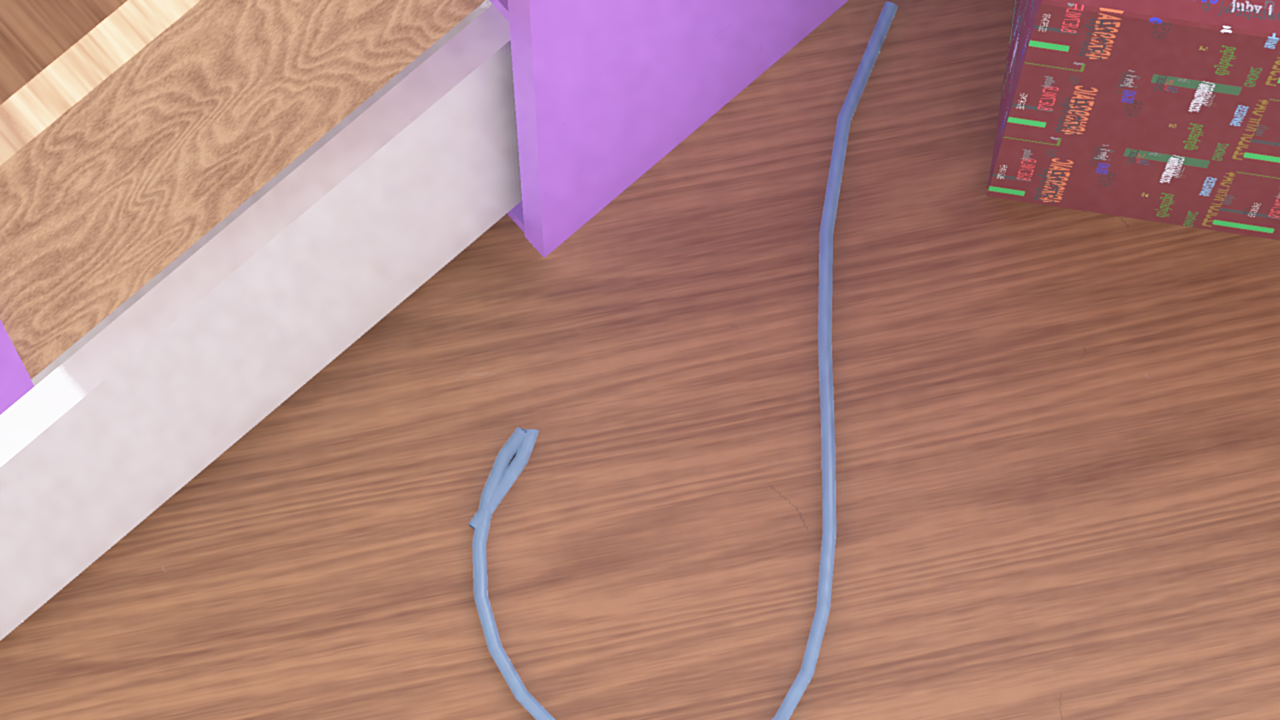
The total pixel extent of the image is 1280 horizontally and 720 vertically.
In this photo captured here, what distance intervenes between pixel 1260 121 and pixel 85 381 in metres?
0.252

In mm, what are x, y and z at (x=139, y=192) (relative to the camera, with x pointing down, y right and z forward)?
(-30, -90, 897)

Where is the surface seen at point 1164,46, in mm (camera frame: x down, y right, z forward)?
(-63, 105, 1000)

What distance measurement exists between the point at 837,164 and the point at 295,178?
176mm

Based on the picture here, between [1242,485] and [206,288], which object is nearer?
[206,288]

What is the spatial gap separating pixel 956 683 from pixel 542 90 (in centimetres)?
18.7

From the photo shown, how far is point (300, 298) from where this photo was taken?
104.7cm

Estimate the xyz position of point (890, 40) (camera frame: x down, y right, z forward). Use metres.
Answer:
(-0.073, 0.057, 1.138)

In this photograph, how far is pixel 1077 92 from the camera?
1.040 m

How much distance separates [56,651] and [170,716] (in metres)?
0.029

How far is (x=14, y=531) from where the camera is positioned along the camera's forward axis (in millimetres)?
1030

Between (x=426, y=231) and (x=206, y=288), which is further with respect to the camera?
(x=426, y=231)

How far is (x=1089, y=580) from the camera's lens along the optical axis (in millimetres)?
1110

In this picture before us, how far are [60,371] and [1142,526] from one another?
0.863ft

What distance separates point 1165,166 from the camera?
3.554ft

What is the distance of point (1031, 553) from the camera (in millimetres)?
1111

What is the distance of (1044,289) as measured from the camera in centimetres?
112.5

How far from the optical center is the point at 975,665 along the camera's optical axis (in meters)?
1.105

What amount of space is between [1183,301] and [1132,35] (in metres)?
0.140

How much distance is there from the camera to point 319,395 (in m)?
1.119

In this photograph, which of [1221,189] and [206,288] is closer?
[206,288]
